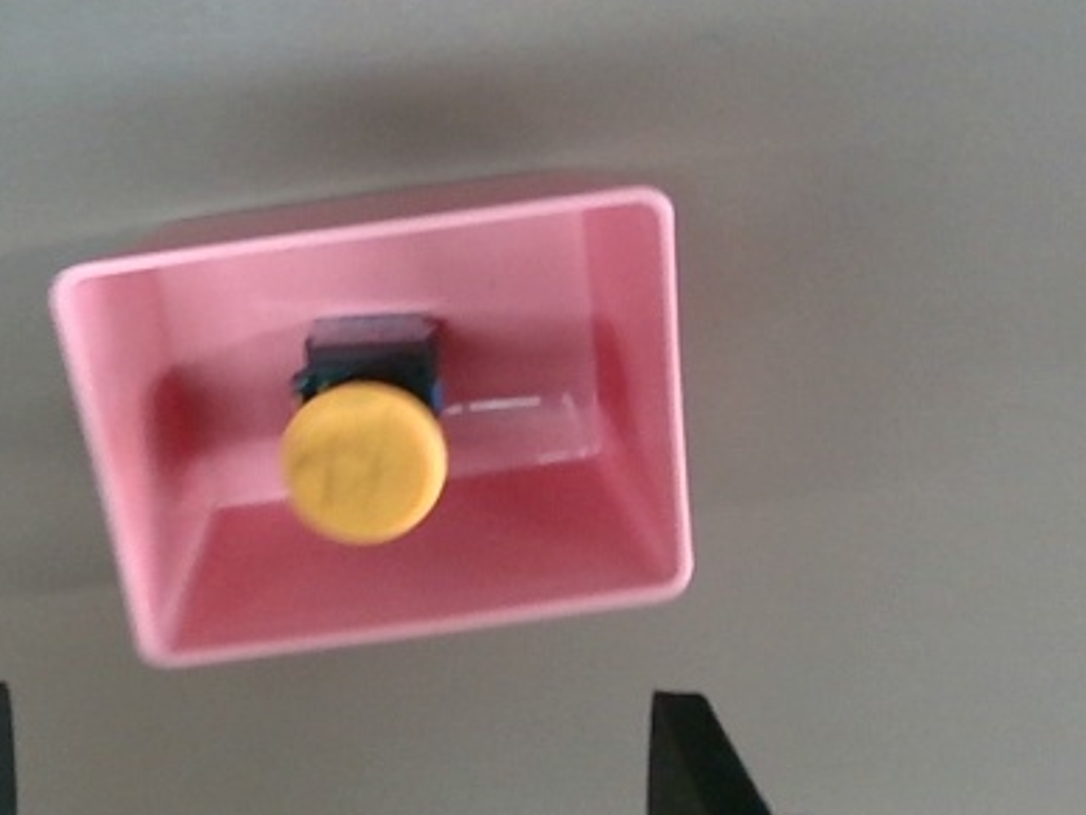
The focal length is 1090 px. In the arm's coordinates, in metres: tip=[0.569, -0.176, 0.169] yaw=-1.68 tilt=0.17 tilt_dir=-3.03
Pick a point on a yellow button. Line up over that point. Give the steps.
Yellow button: at (365, 457)
Where the gripper would land: (346, 469)
Error right in the image ~ 0.004 m
Error up in the image ~ 0.002 m
Image right, in the arm's axes = (cos(yaw), sin(yaw)) = (cos(-1.68), sin(-1.68)) = (-0.109, -0.994)
Image up, in the arm's axes = (-sin(yaw), cos(yaw)) = (0.994, -0.109)
Move = error right * image right + error up * image up = 0.004 * (-0.109, -0.994) + 0.002 * (0.994, -0.109) = (0.002, -0.004) m
Goal = tip + move = (0.569, -0.176) + (0.002, -0.004) = (0.571, -0.180) m
Length of the move = sqrt(0.002**2 + (-0.004)**2) = 0.004 m
Lined up already (within 0.02 m)? 0.004 < 0.02, so yes
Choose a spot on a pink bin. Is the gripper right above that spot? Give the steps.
Pink bin: at (547, 275)
Where the gripper would land: (346, 469)
Error right in the image ~ 0.060 m
Error up in the image ~ 0.026 m
Image right, in the arm's axes = (cos(yaw), sin(yaw)) = (cos(-1.68), sin(-1.68)) = (-0.109, -0.994)
Image up, in the arm's axes = (-sin(yaw), cos(yaw)) = (0.994, -0.109)
Move = error right * image right + error up * image up = 0.060 * (-0.109, -0.994) + 0.026 * (0.994, -0.109) = (0.019, -0.062) m
Goal = tip + move = (0.569, -0.176) + (0.019, -0.062) = (0.588, -0.238) m
Length of the move = sqrt(0.019**2 + (-0.062)**2) = 0.065 m
Lined up (within 0.02 m)? 0.065 >= 0.02, so no
